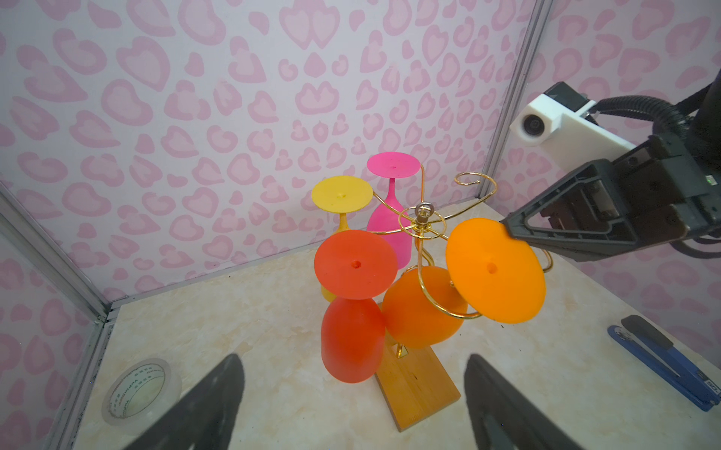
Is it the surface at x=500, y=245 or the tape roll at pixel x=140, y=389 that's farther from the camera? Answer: the tape roll at pixel x=140, y=389
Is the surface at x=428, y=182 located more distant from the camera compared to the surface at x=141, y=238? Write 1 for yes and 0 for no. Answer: 1
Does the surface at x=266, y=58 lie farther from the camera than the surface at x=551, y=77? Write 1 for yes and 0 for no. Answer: 0
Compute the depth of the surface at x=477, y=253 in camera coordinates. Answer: 7.4 in
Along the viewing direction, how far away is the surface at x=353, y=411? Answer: 17.1 in
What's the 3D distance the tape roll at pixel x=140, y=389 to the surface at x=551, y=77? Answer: 45.5 in
